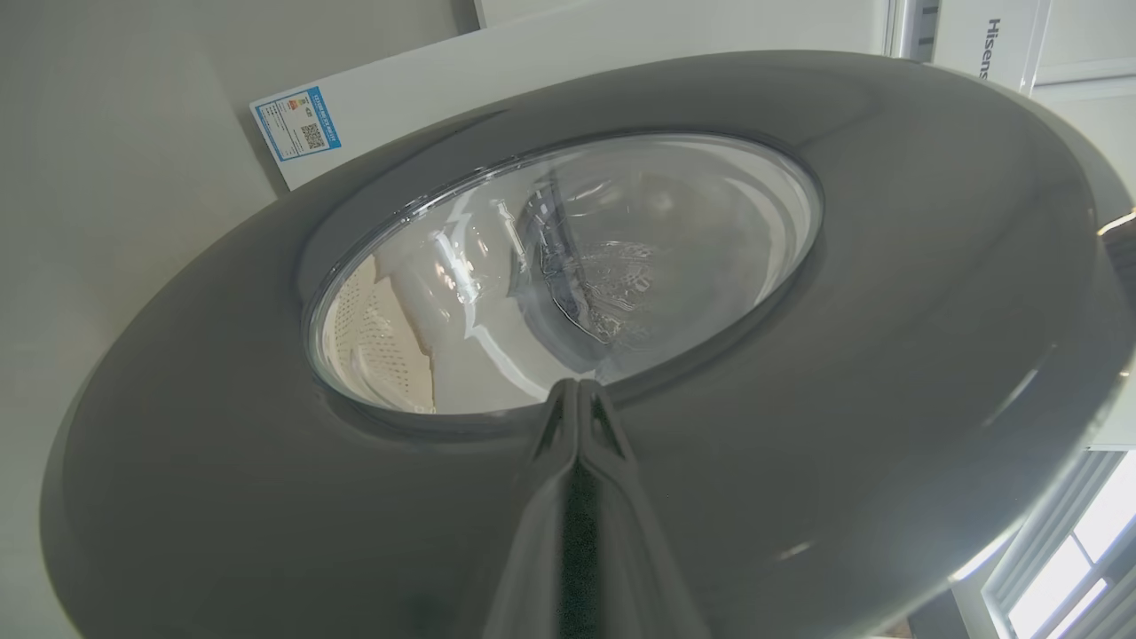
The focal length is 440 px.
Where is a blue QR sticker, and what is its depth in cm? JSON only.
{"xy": [298, 130], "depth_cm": 50.9}
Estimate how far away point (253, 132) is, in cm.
54.3
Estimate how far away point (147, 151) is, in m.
0.43
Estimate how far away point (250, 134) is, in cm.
54.0
